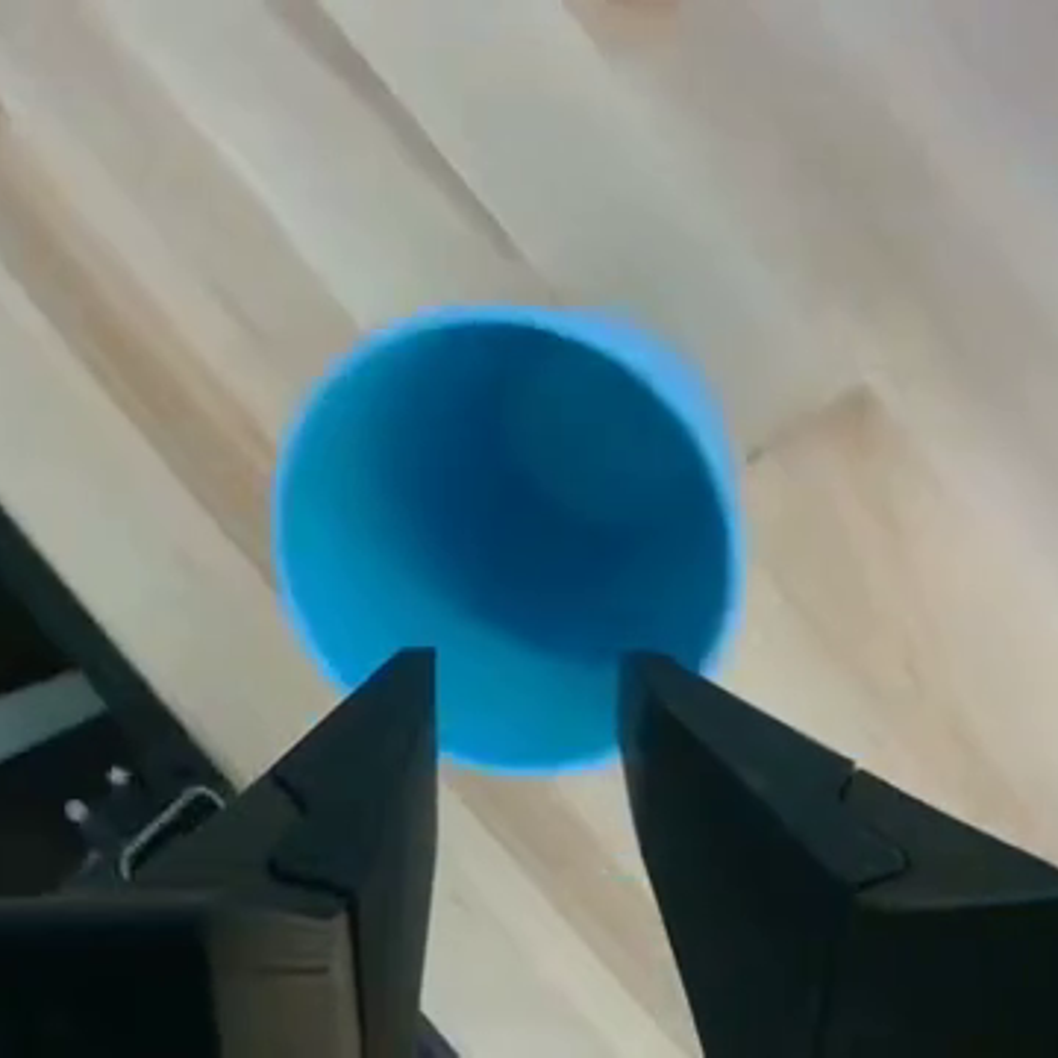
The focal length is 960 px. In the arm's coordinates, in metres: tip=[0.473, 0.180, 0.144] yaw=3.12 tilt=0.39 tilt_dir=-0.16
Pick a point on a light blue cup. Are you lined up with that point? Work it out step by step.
Light blue cup: pixel (506, 512)
Going straight down, the gripper lands at: (724, 440)
Error right in the picture ≈ -0.049 m
Error up in the picture ≈ -0.018 m
Picture right, in the arm's axes = (cos(yaw), sin(yaw)) = (cos(3.12), sin(3.12)) = (-1.000, 0.022)
Picture up, in the arm's axes = (-sin(yaw), cos(yaw)) = (-0.022, -1.000)
Move = error right × picture right + error up × picture up = -0.049 × (-1.000, 0.022) + (-0.018) × (-0.022, -1.000) = (0.049, 0.017) m
Goal = tip + move = (0.473, 0.180) + (0.049, 0.017) = (0.522, 0.197) m
Distance to move = √(0.049² + 0.017²) = 0.052 m
Lined up (within 0.02 m)? 0.052 ≥ 0.02, so no
